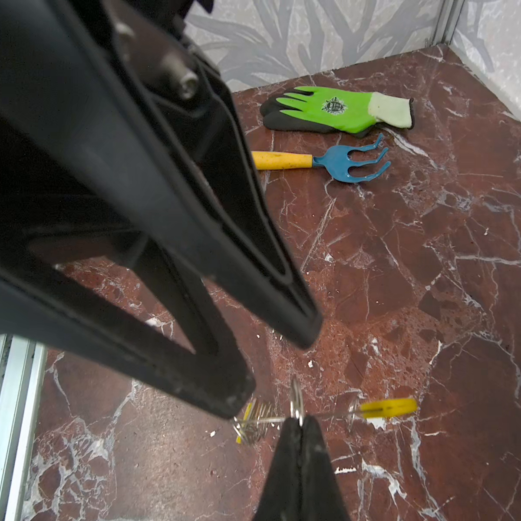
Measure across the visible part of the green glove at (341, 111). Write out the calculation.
True span ≈ 24.6 cm
Opposite edges: (261, 105), (412, 117)
Span in the image = √((412 − 261)² + (117 − 105)²) = 151 px
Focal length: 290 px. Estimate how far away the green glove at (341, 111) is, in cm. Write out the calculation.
Distance from the camera = focal length × true span / span in the image = 290 × 24.6 / 151 = 47.2 cm
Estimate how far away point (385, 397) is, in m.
0.292
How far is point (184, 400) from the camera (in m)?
0.066
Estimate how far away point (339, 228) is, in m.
0.390
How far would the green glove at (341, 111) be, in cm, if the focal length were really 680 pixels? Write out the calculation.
Distance from the camera = focal length × true span / span in the image = 680 × 24.6 / 151 = 110.8 cm
